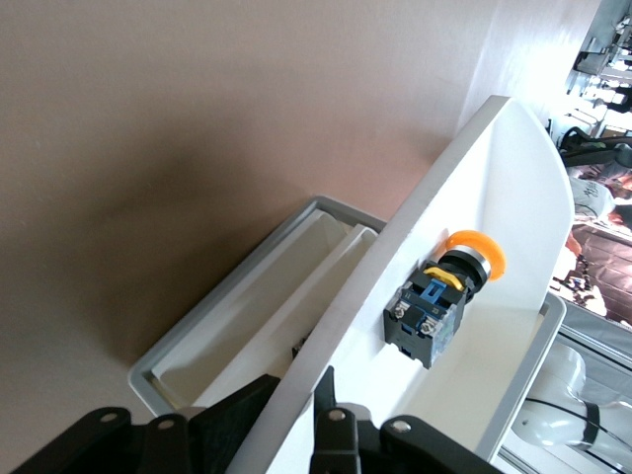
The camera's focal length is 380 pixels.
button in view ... yes
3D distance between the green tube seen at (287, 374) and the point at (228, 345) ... green tube not found
